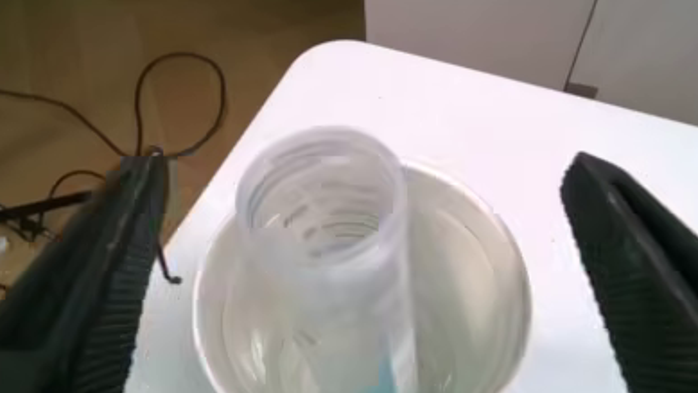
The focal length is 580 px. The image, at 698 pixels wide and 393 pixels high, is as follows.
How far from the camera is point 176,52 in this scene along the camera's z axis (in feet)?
4.770

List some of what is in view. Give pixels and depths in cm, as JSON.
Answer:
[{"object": "blue-and-white paper cup", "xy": [492, 257], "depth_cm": 14.1}]

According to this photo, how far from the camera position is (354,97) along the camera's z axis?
0.954ft

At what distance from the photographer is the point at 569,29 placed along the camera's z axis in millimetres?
1082

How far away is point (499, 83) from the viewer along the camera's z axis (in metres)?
0.290

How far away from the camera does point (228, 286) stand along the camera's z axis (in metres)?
0.137

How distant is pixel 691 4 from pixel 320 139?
103.3cm

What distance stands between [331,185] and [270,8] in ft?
4.839

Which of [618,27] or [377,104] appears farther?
[618,27]

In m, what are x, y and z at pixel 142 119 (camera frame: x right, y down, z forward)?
(-0.485, -0.182, 1.330)

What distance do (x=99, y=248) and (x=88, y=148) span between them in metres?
1.327

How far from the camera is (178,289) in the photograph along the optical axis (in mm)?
234

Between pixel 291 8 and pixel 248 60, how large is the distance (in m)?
0.211

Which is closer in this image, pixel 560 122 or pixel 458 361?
pixel 458 361

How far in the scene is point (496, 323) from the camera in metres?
0.133

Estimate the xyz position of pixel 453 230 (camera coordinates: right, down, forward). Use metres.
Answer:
(0.026, 0.008, 0.146)

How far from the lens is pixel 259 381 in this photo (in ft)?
0.429
